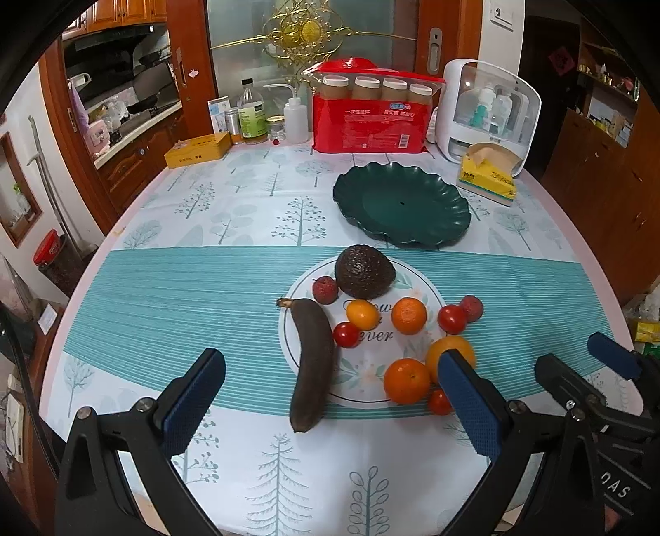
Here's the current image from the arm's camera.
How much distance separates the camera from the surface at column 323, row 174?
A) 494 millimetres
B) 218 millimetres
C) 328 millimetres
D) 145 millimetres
A
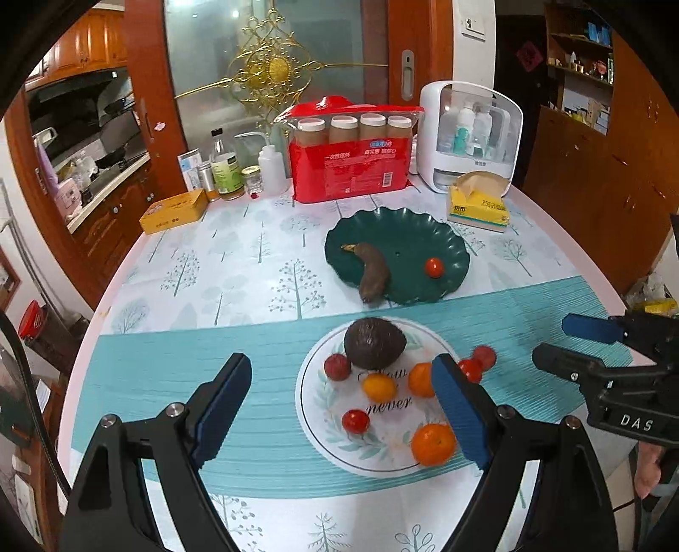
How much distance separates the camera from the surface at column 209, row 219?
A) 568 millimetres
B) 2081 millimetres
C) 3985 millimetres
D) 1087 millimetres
A
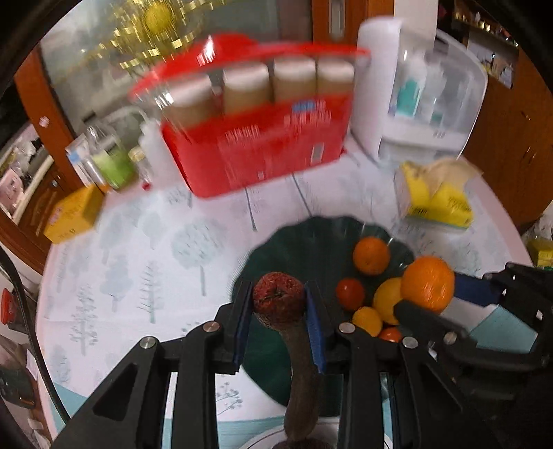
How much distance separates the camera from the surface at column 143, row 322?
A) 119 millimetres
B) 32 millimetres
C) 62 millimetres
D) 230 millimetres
D
